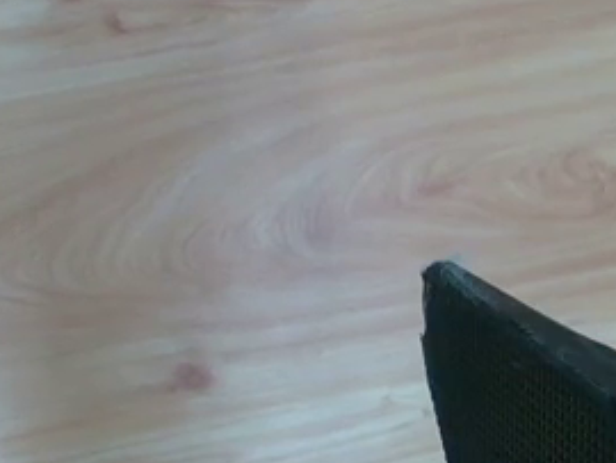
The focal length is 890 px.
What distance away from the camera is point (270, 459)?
365 millimetres

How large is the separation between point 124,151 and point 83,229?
0.034 m

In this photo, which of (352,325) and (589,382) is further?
(352,325)

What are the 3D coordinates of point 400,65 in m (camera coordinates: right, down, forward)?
(0.037, -0.069, 0.372)

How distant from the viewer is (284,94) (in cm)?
35.7

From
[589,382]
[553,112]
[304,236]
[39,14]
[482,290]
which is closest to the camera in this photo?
[589,382]

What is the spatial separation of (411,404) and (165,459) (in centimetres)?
10.4

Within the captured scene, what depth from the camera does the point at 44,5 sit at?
324 millimetres

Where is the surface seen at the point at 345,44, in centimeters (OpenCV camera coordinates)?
(1.5, -7.6, 36.4)

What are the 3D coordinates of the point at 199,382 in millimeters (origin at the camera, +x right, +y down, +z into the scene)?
(-43, 59, 353)

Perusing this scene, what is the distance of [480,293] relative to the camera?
5.16 inches

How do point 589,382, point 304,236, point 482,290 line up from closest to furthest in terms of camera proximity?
1. point 589,382
2. point 482,290
3. point 304,236

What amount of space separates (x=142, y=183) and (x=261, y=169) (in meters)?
0.048

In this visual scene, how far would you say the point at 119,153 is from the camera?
33.7cm

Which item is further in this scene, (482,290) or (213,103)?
(213,103)

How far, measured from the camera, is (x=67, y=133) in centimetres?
33.0

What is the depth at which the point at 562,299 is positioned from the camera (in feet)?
1.321

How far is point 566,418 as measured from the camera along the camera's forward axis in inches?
3.99

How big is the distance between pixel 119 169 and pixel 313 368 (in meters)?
0.112

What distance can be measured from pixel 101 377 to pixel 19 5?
0.479ft

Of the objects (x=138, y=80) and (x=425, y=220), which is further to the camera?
(x=425, y=220)

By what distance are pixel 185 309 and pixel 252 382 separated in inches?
1.57

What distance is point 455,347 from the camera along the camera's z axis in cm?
13.7
